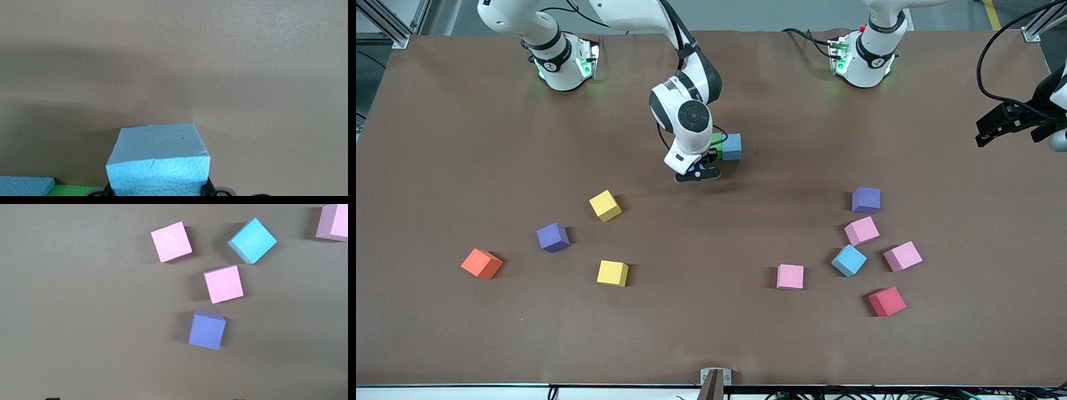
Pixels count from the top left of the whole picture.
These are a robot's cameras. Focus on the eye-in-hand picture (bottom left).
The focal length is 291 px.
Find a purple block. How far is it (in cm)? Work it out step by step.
Pixel: (207, 329)
Endpoints: (203, 346), (211, 313)
Apparent size = sqrt((211 - 203)^2 + (346 - 313)^2) = 34 px
Actual size: about 6.7 cm
Distance from the camera = focal length * actual size / apparent size = 291 * 6.7 / 34 = 57.3 cm
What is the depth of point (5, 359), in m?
0.683
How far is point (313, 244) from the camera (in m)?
0.589
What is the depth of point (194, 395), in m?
0.659
